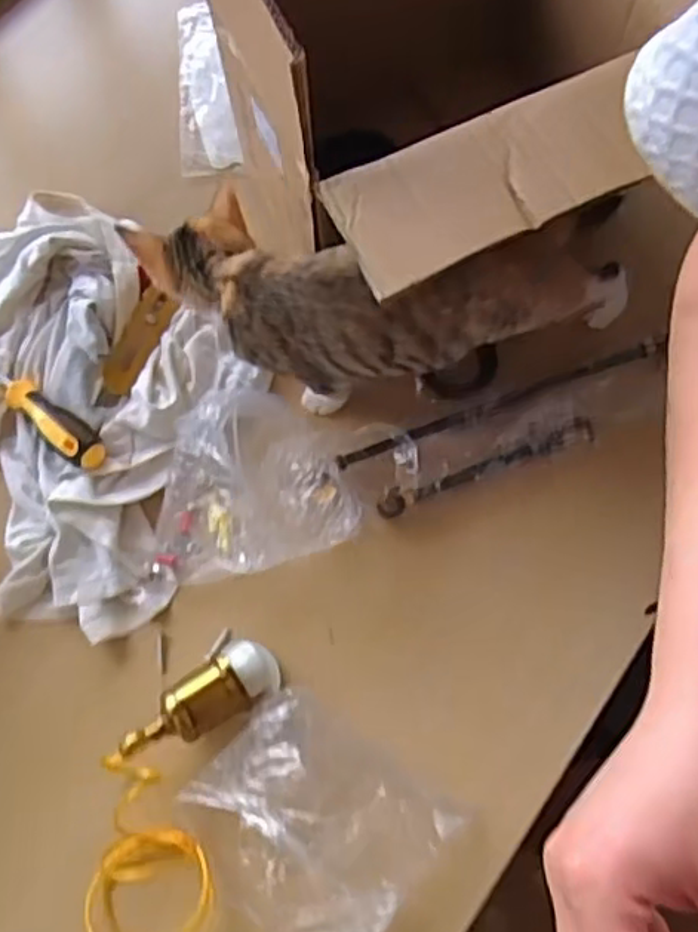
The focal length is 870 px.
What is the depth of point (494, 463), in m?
0.700
